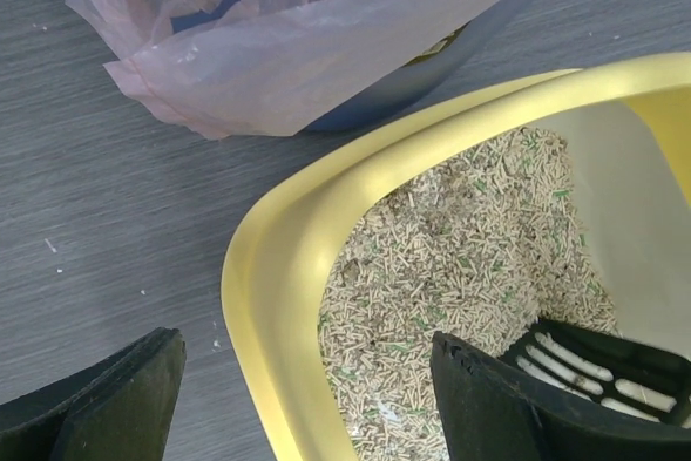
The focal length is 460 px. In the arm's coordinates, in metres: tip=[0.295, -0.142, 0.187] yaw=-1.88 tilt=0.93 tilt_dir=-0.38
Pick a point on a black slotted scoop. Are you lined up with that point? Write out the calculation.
Black slotted scoop: at (632, 378)
Where the gripper would land if lowered vertically: (300, 335)
Offset right in the image ≈ 0.209 m
Offset up in the image ≈ -0.033 m
Image right, in the arm's axes = (cos(yaw), sin(yaw)) = (cos(-1.88), sin(-1.88)) = (-0.304, -0.953)
Image up, in the arm's axes = (-sin(yaw), cos(yaw)) = (0.953, -0.304)
Move = offset right × image right + offset up × image up = 0.209 × (-0.304, -0.953) + (-0.033) × (0.953, -0.304) = (-0.095, -0.189) m
Target = tip + move = (0.295, -0.142) + (-0.095, -0.189) = (0.200, -0.331) m
Length of the move = √((-0.095)² + (-0.189)²) = 0.212 m
Lined up (within 0.02 m)? 0.212 ≥ 0.02, so no
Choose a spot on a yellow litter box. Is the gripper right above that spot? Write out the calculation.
Yellow litter box: at (622, 114)
Where the gripper would land if lowered vertically: (300, 335)
Offset right in the image ≈ 0.193 m
Offset up in the image ≈ 0.122 m
Image right, in the arm's axes = (cos(yaw), sin(yaw)) = (cos(-1.88), sin(-1.88)) = (-0.304, -0.953)
Image up, in the arm's axes = (-sin(yaw), cos(yaw)) = (0.953, -0.304)
Move = offset right × image right + offset up × image up = 0.193 × (-0.304, -0.953) + 0.122 × (0.953, -0.304) = (0.058, -0.221) m
Target = tip + move = (0.295, -0.142) + (0.058, -0.221) = (0.353, -0.363) m
Length of the move = √(0.058² + (-0.221)²) = 0.228 m
Lined up (within 0.02 m)? 0.228 ≥ 0.02, so no
